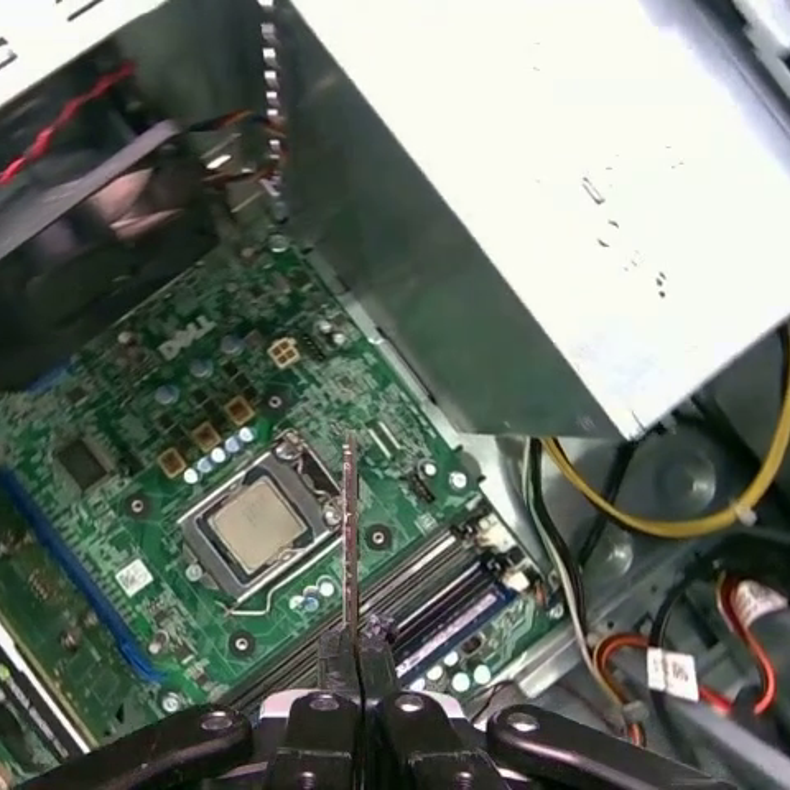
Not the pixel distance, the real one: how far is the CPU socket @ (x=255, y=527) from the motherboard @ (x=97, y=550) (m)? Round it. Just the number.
0.07

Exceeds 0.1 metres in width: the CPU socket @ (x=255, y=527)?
no

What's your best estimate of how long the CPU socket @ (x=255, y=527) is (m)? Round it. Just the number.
0.07

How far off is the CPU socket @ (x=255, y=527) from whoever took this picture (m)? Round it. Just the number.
0.28

